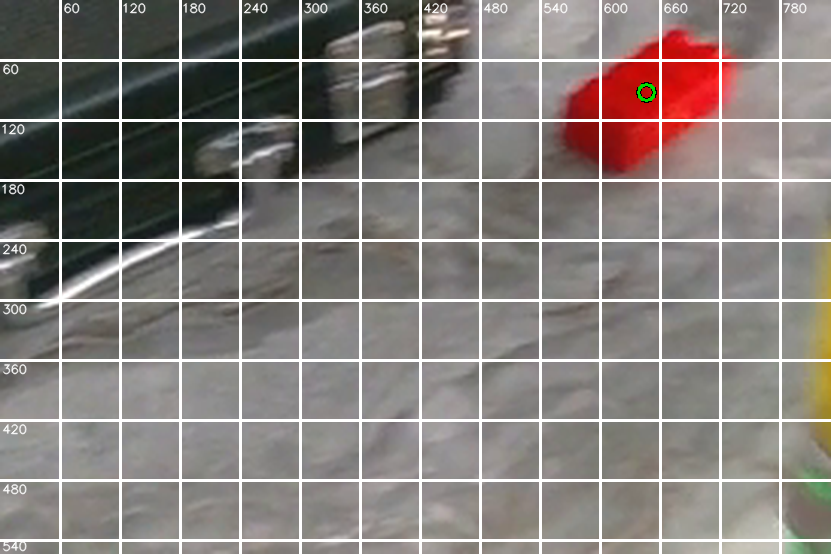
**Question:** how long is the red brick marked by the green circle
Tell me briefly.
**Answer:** I'd put the red brick marked by the green circle at 71 millimetres.

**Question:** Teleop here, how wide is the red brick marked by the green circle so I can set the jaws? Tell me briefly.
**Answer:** 36 millimetres wide.

